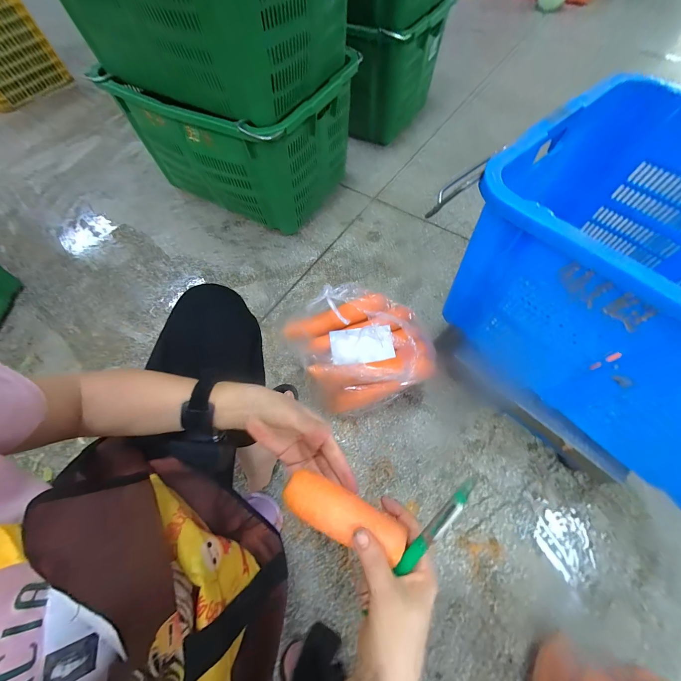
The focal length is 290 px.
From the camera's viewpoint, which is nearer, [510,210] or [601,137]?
[510,210]

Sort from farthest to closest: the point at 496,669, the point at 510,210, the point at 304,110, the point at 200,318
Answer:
the point at 304,110, the point at 496,669, the point at 200,318, the point at 510,210

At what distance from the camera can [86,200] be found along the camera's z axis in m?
1.16

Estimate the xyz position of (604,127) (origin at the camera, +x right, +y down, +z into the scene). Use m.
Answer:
(0.509, -0.412, 0.561)

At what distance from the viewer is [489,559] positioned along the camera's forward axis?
1.978 feet

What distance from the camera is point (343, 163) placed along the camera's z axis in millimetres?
1052

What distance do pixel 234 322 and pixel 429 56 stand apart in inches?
52.68

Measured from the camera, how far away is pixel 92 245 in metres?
1.11

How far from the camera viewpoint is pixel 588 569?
594 millimetres

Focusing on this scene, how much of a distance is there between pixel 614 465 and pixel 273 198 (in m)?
1.08

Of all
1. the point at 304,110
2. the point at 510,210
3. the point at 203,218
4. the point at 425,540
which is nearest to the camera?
the point at 425,540

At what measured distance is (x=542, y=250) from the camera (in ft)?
1.30

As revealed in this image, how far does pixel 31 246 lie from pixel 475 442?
1662 mm

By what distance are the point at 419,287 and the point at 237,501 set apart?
2.417 feet

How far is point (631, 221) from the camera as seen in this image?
2.133 feet

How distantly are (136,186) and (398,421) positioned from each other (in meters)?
1.35

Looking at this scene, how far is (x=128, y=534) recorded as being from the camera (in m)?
0.25

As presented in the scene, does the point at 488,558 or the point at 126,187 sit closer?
the point at 488,558

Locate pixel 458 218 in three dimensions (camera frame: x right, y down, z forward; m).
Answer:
(0.422, -0.436, 1.040)

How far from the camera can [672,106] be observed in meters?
0.51

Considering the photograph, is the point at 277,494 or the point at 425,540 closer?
the point at 425,540

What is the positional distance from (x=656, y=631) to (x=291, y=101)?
4.528 ft

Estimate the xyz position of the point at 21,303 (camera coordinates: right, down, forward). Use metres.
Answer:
(-1.053, -0.122, 0.958)
